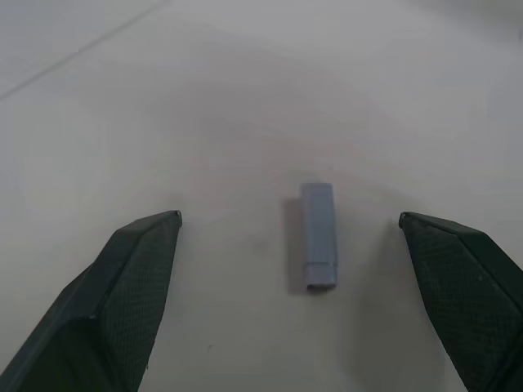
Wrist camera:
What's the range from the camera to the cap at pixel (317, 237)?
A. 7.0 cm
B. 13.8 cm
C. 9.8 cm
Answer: C
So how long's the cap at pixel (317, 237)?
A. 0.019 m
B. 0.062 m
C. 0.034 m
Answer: C
